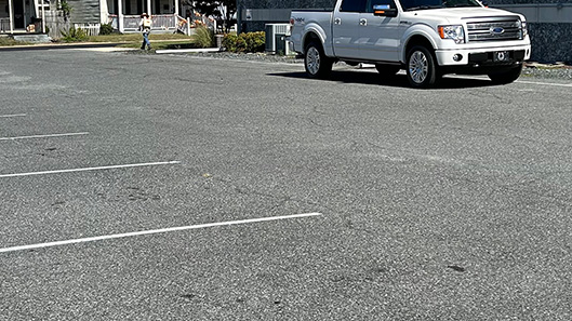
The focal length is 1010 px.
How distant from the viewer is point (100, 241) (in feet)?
23.1

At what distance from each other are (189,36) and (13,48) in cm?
1127

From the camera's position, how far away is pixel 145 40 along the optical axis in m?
43.2

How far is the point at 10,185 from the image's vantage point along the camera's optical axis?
9.43 meters

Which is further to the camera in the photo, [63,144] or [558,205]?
[63,144]

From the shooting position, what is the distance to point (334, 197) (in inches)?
334

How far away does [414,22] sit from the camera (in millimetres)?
19118

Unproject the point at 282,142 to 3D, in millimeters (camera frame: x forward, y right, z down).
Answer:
(11888, -42, -217)

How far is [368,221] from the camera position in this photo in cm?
755

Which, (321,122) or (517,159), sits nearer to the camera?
(517,159)

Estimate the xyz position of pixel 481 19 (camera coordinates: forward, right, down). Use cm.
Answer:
(1866, 358, -258)

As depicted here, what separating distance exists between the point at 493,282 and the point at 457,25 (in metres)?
13.2

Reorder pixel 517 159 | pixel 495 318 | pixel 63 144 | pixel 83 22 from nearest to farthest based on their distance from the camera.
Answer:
1. pixel 495 318
2. pixel 517 159
3. pixel 63 144
4. pixel 83 22

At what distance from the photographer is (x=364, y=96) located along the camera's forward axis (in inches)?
694

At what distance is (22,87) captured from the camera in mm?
22094

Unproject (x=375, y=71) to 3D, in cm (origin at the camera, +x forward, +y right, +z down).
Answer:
(2436, 215, -213)

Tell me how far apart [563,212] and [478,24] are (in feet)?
37.3

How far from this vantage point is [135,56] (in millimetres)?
37460

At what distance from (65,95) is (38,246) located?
12926 mm

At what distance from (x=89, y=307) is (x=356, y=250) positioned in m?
1.97

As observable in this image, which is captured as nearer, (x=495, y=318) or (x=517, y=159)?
(x=495, y=318)

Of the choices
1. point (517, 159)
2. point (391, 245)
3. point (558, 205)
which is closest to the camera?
point (391, 245)

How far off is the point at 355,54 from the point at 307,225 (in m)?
13.9
